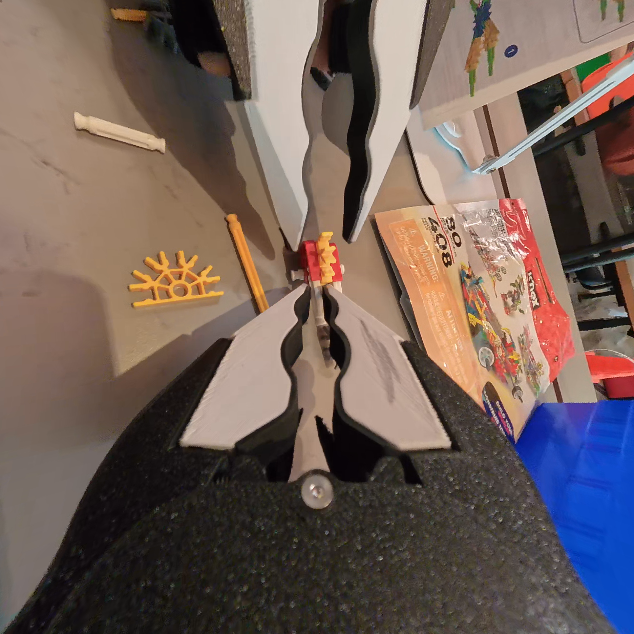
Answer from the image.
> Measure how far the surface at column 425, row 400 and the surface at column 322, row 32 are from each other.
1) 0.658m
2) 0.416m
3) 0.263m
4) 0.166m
4)
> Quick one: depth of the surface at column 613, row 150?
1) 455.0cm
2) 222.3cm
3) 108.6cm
3)
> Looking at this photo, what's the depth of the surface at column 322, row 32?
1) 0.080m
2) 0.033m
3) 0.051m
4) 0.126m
4)
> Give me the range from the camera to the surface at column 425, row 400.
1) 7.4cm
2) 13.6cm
1)
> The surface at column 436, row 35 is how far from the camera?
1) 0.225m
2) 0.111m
2)
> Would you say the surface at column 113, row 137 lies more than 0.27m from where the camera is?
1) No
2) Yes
1)
